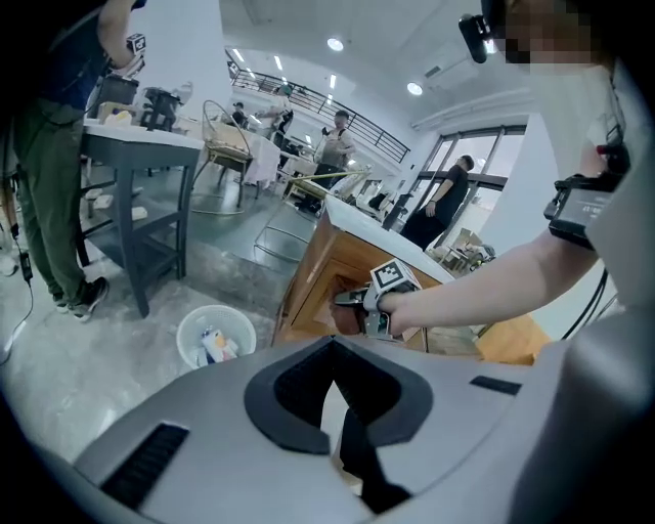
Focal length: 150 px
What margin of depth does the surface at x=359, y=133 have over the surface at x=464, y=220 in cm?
189.1
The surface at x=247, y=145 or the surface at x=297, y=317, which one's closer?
surface at x=297, y=317
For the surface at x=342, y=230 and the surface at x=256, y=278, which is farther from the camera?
surface at x=256, y=278
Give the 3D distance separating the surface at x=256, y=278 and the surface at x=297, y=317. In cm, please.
49.2
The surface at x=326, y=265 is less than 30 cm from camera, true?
no
